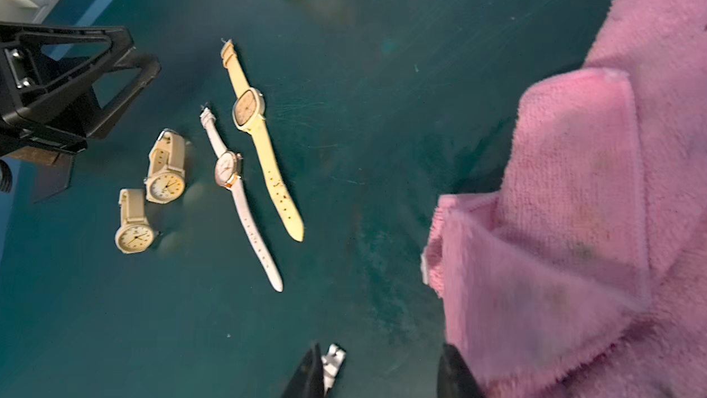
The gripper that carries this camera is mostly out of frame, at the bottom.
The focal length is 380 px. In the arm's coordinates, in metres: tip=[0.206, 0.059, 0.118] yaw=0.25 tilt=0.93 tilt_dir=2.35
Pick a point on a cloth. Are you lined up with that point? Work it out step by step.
Cloth: at (650, 195)
Where the gripper would land if lowered straight down: (482, 342)
Gap right in the picture ≈ 0.067 m
Gap up in the picture ≈ 0.054 m
Picture right, in the arm's axes = (cos(yaw), sin(yaw)) = (cos(0.25), sin(0.25)) = (0.969, 0.247)
Picture up, in the arm's axes = (-sin(yaw), cos(yaw)) = (-0.247, 0.969)
Move = gap right × picture right + gap up × picture up = 0.067 × (0.969, 0.247) + 0.054 × (-0.247, 0.969) = (0.052, 0.069) m
Target = tip + move = (0.206, 0.059) + (0.052, 0.069) = (0.258, 0.128) m
Distance to move = √(0.052² + 0.069²) = 0.086 m
Lined up (within 0.02 m)? 0.086 ≥ 0.02, so no
